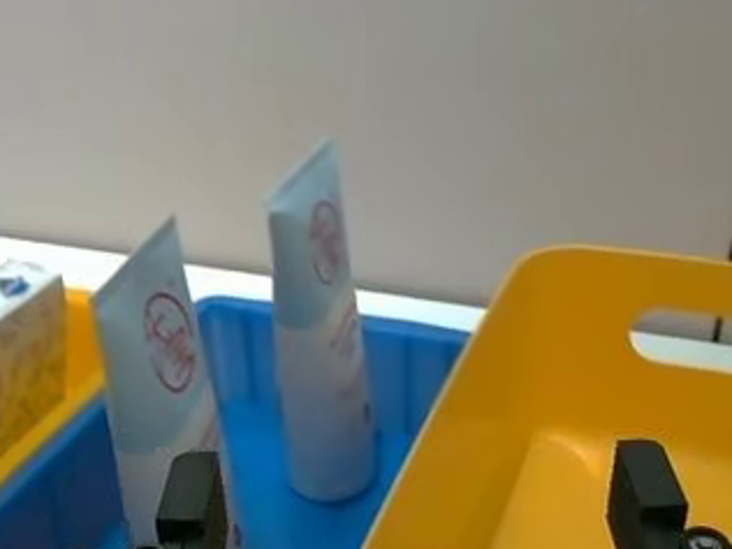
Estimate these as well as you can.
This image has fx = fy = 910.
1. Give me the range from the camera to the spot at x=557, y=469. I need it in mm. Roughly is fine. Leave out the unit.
455
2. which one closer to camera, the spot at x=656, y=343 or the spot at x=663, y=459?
spot at x=663, y=459
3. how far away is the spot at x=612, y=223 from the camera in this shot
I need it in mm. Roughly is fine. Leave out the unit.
564
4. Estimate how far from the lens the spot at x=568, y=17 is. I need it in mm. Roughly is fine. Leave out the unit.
514
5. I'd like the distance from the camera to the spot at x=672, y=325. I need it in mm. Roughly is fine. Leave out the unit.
573
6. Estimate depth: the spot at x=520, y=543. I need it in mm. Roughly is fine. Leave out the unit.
411
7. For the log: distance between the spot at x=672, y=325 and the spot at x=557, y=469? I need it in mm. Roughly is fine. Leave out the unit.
167
